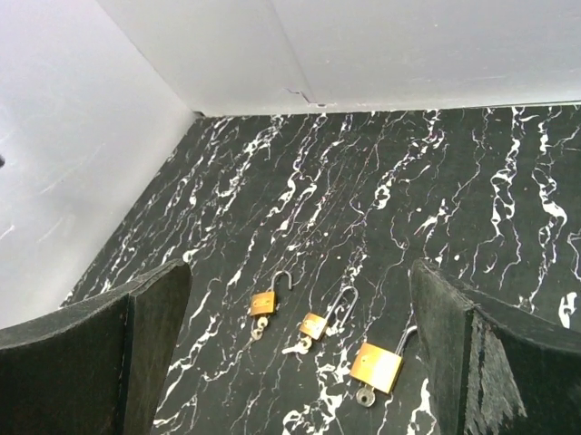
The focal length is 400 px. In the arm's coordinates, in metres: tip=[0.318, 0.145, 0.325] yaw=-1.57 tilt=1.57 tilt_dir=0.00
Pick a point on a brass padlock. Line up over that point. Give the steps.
Brass padlock: at (313, 325)
Spot straight below the gripper: (451, 431)
Gap right in the picture ≈ -0.136 m
Gap up in the picture ≈ 0.128 m
Picture right, in the arm's axes = (cos(yaw), sin(yaw)) = (cos(-1.57), sin(-1.57)) = (0.001, -1.000)
Picture up, in the arm's axes = (-sin(yaw), cos(yaw)) = (1.000, 0.001)
Move = gap right * picture right + gap up * picture up = -0.136 * (0.001, -1.000) + 0.128 * (1.000, 0.001) = (0.128, 0.136) m
New position = tip + move = (0.318, 0.145) + (0.128, 0.136) = (0.446, 0.281) m
Distance to move = sqrt(0.128^2 + 0.136^2) = 0.187 m
Already lined up (within 0.02 m)? 0.187 >= 0.02, so no
